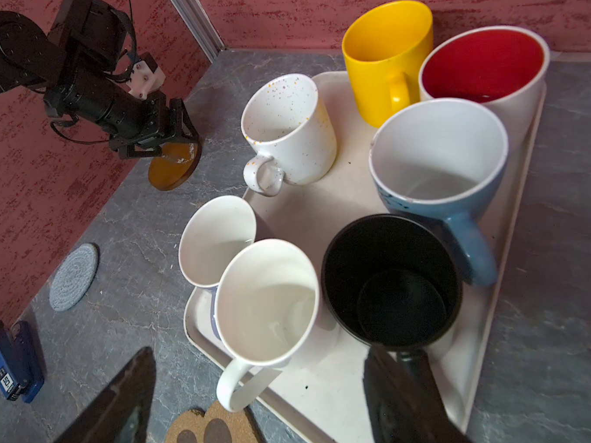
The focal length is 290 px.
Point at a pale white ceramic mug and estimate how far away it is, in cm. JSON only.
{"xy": [488, 66], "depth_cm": 26.6}
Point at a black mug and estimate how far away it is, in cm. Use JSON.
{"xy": [392, 289], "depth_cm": 25.9}
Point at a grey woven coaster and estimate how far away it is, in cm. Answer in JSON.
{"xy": [75, 273], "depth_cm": 50.1}
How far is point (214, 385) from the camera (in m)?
0.302
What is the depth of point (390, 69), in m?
0.267
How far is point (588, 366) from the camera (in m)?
0.192
